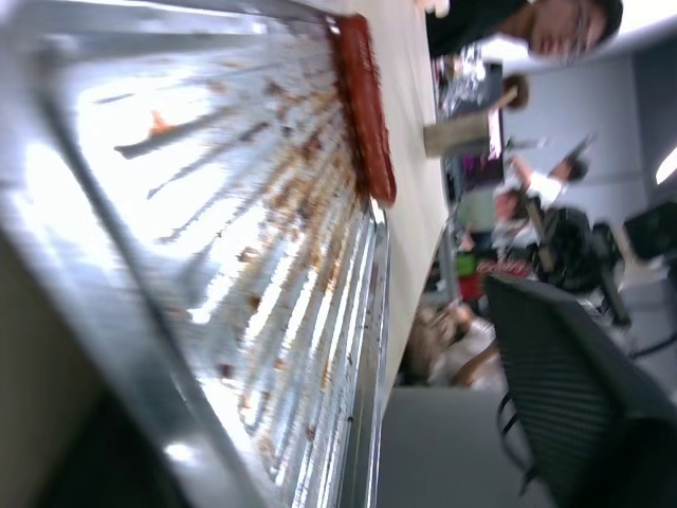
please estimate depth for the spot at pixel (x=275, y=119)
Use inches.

4.7in

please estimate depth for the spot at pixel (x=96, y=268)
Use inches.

2.6in

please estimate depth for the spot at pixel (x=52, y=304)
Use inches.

2.4in

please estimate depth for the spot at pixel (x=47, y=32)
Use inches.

2.4in

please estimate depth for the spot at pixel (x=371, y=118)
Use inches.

8.5in

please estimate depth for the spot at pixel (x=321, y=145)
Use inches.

6.2in

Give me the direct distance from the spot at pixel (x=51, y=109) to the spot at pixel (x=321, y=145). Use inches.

4.1in

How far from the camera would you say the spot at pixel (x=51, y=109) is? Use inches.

2.4in

